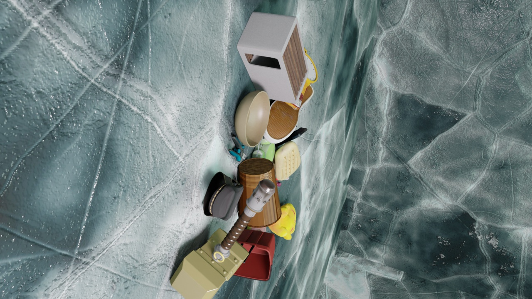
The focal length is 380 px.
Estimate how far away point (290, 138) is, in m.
1.270
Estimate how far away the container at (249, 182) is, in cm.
111.4
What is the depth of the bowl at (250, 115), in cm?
101.7
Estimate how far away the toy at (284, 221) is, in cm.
151.0
